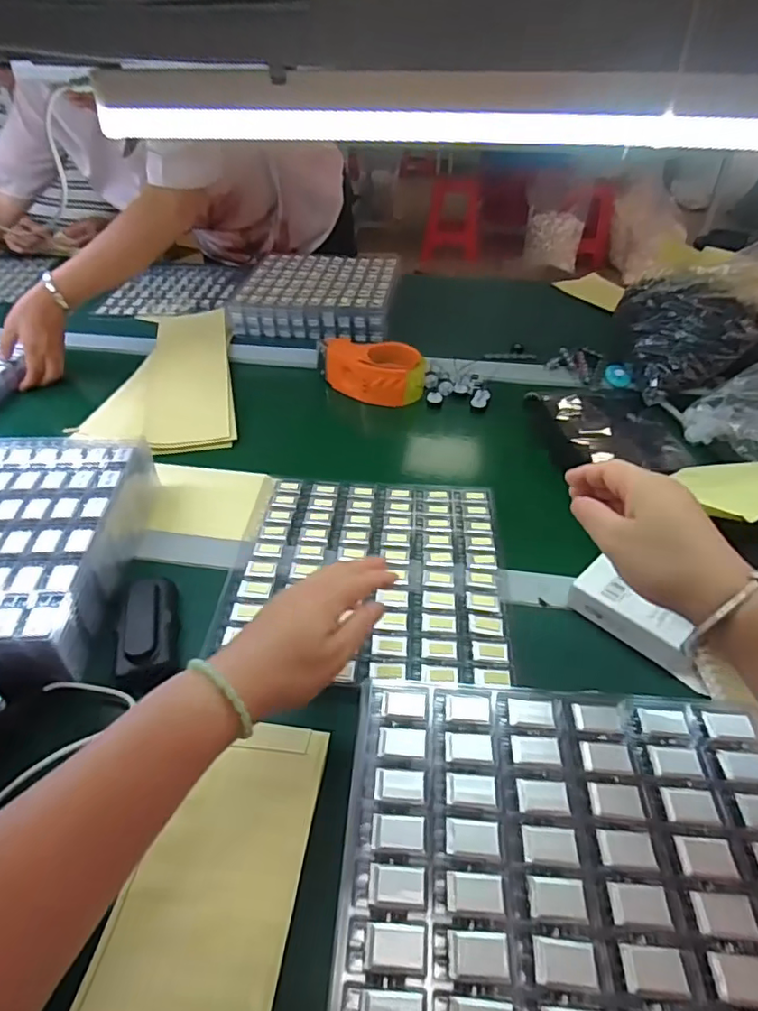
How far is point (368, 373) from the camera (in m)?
0.788
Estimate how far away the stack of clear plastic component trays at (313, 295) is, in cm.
102.5
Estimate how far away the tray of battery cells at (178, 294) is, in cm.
111.1
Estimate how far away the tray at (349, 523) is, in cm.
55.5
